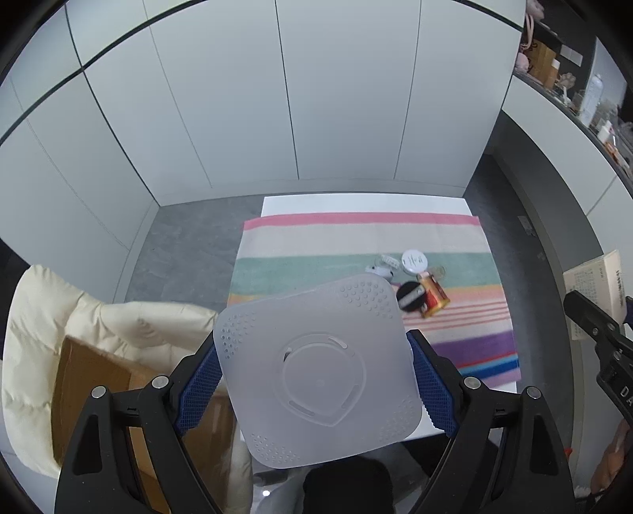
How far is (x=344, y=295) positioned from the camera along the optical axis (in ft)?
0.35

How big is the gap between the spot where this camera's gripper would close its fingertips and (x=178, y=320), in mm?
343

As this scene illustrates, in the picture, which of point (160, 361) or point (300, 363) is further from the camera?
point (160, 361)

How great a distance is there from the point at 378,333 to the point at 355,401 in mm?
34

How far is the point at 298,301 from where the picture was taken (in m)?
0.11

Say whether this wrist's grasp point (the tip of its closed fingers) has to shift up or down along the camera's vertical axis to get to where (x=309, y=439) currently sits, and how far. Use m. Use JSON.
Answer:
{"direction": "down", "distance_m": 0.047}

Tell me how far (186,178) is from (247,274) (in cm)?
93.8

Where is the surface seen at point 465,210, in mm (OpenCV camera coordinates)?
(395, -149, 536)

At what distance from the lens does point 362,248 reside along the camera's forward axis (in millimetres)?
492

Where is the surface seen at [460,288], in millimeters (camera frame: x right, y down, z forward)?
(300, 45, 435)

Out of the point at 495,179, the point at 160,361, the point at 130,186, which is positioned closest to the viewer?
the point at 160,361

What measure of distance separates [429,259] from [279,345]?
0.45 m

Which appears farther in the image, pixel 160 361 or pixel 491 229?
pixel 491 229

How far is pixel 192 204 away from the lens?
1223 mm

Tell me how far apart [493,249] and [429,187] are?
0.47 metres

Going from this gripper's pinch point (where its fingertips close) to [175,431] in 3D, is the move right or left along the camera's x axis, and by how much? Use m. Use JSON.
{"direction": "left", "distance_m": 0.039}

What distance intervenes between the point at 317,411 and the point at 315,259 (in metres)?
0.40

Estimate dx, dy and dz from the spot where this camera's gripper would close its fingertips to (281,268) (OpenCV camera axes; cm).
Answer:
(-6.5, -3.2, 34.9)

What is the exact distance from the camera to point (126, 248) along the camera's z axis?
3.216 ft

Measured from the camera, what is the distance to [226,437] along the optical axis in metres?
0.32

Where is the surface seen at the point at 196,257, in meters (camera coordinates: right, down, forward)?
(-0.554, -0.046, 1.050)

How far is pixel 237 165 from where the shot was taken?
103.7 cm

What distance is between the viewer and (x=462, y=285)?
43.9cm

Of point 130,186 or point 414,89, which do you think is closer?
point 414,89

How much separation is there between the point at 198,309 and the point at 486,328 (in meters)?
0.55

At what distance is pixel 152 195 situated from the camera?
3.806ft

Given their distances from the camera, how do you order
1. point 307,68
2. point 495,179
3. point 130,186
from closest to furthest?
point 307,68, point 130,186, point 495,179
